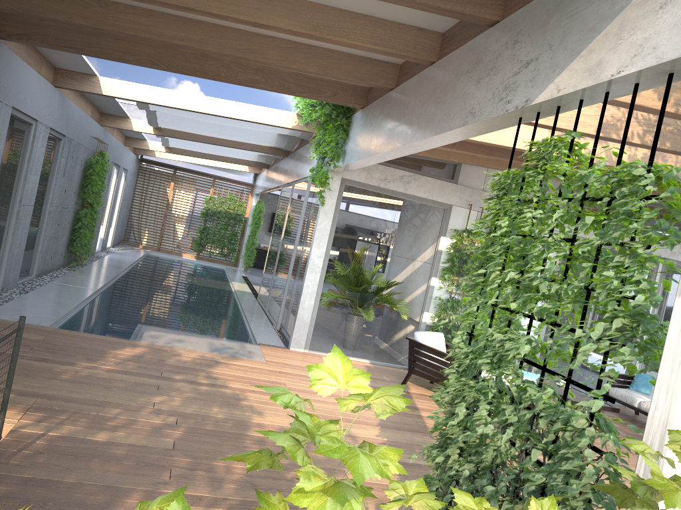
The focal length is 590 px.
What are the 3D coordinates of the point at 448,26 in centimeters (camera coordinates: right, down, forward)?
(90, -191, 494)

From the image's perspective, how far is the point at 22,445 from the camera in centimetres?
378

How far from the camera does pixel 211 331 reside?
927cm

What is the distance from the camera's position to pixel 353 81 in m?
6.15

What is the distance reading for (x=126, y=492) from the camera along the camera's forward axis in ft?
11.4

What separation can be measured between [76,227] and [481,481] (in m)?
10.7

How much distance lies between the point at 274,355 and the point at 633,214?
6220 millimetres

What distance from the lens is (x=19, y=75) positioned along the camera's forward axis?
23.5 feet

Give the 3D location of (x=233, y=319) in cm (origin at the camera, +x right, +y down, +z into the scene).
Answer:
(-195, 118, 1073)

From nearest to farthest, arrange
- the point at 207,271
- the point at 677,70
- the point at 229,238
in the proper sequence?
the point at 677,70, the point at 207,271, the point at 229,238

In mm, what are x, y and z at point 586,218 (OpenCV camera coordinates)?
(1110, -166, 2658)

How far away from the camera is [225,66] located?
22.7ft

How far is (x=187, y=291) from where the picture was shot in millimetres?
13023

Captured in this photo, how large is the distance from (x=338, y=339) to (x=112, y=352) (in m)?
3.50

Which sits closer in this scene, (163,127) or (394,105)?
(394,105)

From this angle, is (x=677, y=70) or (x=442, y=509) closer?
(x=677, y=70)

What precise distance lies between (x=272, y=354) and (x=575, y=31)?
607 cm

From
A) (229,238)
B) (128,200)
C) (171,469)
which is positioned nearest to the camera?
(171,469)

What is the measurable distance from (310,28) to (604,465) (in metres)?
3.89

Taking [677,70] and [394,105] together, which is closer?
[677,70]

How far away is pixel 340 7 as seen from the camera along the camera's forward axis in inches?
191

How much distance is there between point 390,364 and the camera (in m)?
9.11

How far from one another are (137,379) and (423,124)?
359 cm
